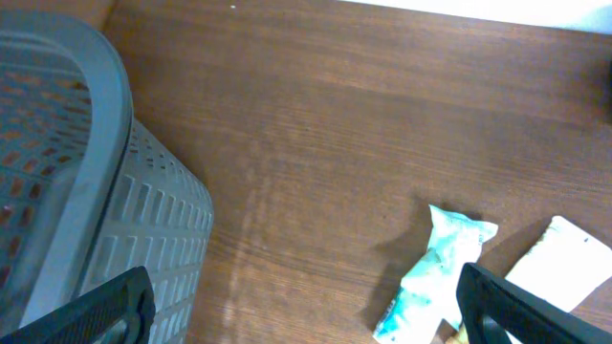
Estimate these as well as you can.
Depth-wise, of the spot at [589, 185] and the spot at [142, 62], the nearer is the spot at [589, 185].
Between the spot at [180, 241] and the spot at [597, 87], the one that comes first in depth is the spot at [180, 241].
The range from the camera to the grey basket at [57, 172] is 41.0 cm.
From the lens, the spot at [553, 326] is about 6.3 cm away.
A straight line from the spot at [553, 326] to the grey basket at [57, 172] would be 51.8 cm long.
